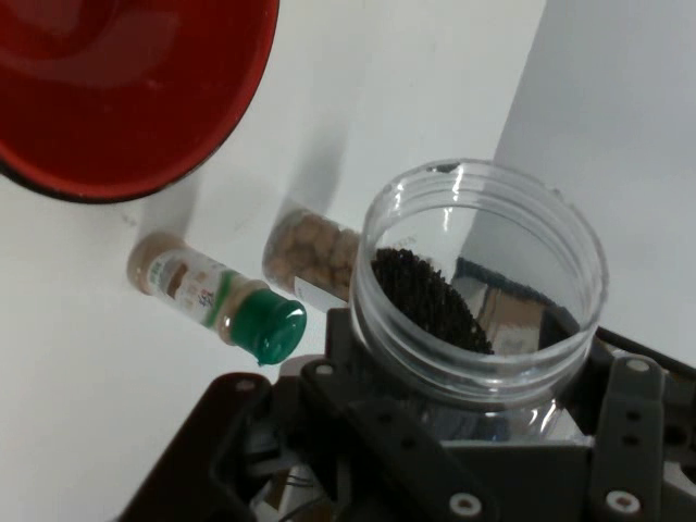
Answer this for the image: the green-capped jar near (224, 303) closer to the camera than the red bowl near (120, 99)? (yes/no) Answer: No.
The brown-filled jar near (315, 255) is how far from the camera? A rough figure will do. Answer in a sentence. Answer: From the viewpoint of this photo, the brown-filled jar near (315, 255) is 0.46 m away.
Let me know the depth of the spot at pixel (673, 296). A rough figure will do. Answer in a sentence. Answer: The camera's distance to the spot at pixel (673, 296) comes out to 1.09 m.
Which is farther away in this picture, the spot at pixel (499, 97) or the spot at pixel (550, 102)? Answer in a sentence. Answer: When the spot at pixel (499, 97) and the spot at pixel (550, 102) are compared by camera distance, the farther is the spot at pixel (550, 102).
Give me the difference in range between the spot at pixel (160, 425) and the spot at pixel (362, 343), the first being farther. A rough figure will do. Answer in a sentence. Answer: The depth gap between the spot at pixel (362, 343) and the farther spot at pixel (160, 425) is 0.29 m.
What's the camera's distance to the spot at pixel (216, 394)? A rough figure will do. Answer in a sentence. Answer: The estimated depth of the spot at pixel (216, 394) from the camera is 0.13 m.
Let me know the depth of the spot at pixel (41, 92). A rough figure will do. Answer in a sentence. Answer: The spot at pixel (41, 92) appears at a camera distance of 0.27 m.
